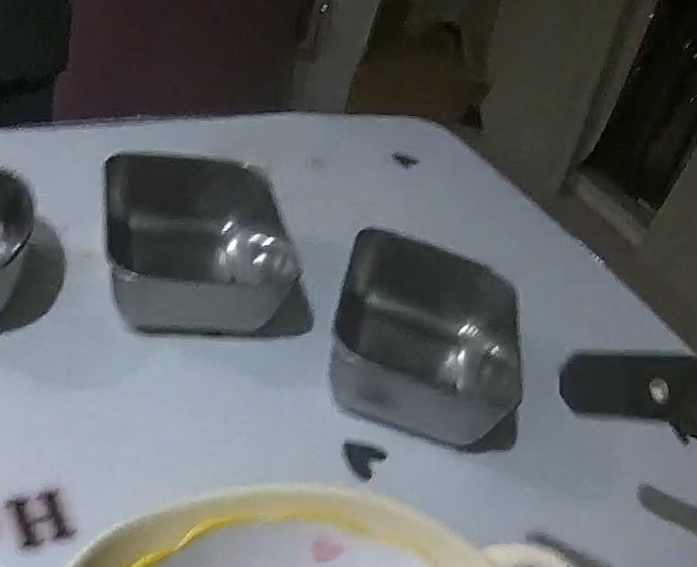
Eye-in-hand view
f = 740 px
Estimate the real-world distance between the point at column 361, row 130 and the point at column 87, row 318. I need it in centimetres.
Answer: I'd say 38 centimeters.
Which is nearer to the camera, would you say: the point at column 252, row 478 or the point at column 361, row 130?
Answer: The nearer one is the point at column 252, row 478.
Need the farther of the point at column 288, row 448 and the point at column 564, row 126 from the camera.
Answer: The point at column 564, row 126 sits farther back.
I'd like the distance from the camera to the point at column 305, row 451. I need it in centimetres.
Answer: The camera is 36 centimeters from the point at column 305, row 451.
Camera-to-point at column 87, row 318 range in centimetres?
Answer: The camera is 39 centimeters from the point at column 87, row 318.
